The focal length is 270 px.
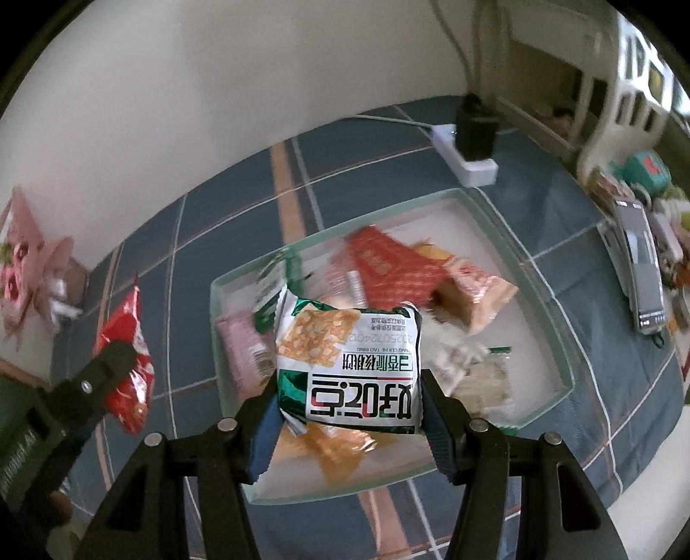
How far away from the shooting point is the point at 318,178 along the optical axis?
1.075ft

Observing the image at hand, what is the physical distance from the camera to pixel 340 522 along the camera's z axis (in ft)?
0.545

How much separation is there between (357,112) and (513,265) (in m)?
0.384

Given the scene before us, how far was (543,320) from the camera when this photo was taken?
0.183 m

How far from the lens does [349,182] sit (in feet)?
1.026

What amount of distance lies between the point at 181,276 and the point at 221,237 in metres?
0.078

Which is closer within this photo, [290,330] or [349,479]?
[290,330]

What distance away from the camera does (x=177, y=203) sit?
39.6 centimetres

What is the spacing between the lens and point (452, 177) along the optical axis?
289mm

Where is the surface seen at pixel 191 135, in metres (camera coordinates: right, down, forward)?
(-0.265, -0.282, 0.321)

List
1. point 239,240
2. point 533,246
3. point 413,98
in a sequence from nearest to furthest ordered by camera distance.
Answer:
point 533,246 → point 239,240 → point 413,98

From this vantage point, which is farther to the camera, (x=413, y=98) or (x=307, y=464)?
(x=413, y=98)

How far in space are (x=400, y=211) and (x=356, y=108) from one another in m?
0.290

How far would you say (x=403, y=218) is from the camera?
26.0 cm

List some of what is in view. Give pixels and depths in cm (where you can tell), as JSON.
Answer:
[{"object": "white power strip", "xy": [468, 161], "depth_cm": 25.9}, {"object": "black plug-in adapter", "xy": [474, 129], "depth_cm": 21.4}, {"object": "green-white packet", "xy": [349, 366], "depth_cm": 9.6}, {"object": "pink floral paper bouquet", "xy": [26, 262]}, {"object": "snack-filled glass tray", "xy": [539, 301]}]

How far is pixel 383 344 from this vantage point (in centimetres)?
9.9

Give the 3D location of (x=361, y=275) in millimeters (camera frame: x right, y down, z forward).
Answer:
(10, -22, 215)

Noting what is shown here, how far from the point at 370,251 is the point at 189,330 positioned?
226 mm
